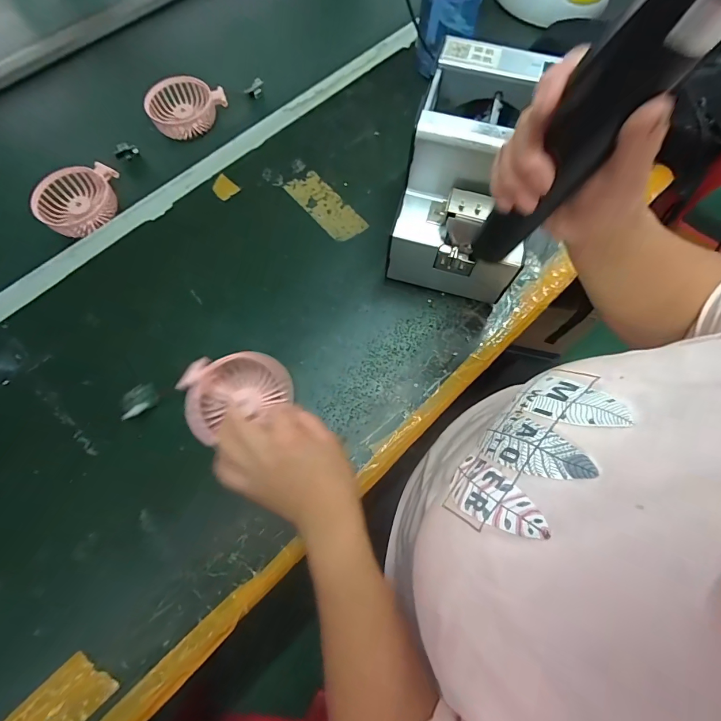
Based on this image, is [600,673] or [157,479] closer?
[600,673]

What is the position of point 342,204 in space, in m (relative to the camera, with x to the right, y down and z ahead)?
(-0.022, -0.189, 0.460)

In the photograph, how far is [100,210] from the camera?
0.475 meters

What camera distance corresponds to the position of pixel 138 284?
42.6 cm

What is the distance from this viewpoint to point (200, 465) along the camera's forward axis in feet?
1.212

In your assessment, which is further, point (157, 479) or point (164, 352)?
point (164, 352)

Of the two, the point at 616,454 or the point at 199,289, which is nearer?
the point at 616,454

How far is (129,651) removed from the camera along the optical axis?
31.6 centimetres

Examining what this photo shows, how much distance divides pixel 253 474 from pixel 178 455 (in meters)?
0.102

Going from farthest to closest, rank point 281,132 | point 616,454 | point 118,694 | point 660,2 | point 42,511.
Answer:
point 281,132
point 42,511
point 118,694
point 616,454
point 660,2

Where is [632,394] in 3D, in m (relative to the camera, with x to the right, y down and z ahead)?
(0.176, 0.022, 0.247)

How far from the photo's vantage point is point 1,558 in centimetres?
33.6

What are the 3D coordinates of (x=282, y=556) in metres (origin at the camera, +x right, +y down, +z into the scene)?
(-0.070, 0.176, 0.342)

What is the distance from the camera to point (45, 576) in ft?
1.090

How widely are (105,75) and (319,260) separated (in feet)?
2.148

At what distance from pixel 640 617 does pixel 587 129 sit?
0.812 feet

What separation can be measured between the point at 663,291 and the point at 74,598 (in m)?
0.555

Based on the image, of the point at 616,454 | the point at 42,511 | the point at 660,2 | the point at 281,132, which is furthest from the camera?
the point at 281,132

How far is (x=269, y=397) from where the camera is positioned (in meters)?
0.377

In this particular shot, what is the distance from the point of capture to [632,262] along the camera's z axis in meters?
0.278

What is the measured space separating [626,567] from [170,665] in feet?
1.133

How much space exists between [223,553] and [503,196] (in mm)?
366

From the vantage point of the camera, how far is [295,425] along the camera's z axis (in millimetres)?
327
